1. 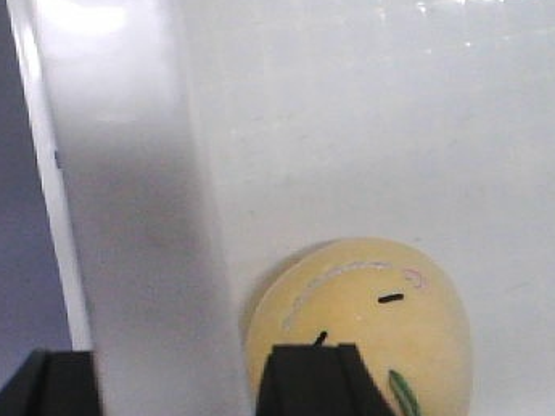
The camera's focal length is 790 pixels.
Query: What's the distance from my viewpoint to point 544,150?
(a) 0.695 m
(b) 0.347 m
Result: b
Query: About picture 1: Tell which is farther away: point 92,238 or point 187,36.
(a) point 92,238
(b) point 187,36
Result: b
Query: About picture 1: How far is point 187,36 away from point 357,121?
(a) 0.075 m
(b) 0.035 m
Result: a
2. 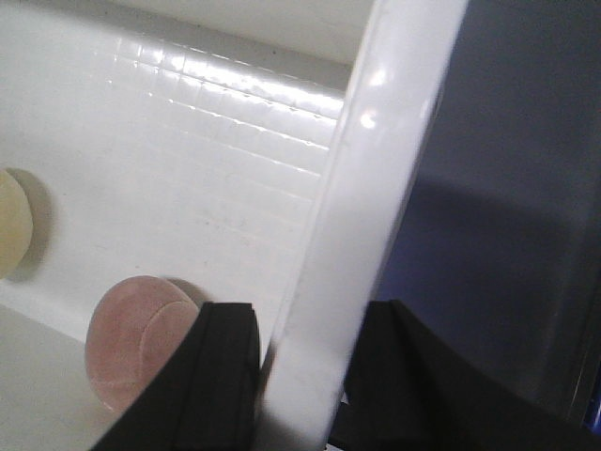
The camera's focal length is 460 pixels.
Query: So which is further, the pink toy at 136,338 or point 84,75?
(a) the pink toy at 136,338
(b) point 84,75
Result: b
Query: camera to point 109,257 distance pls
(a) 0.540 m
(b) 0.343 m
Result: b
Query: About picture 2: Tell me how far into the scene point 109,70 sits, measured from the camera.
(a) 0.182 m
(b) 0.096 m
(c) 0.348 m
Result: c
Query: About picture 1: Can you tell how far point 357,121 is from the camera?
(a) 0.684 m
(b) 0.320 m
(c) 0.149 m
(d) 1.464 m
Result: b
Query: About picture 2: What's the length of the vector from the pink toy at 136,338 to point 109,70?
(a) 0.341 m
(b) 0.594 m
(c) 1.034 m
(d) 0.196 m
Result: d
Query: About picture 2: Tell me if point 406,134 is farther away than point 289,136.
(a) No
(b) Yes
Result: a
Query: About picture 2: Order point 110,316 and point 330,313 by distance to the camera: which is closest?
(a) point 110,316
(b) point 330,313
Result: b
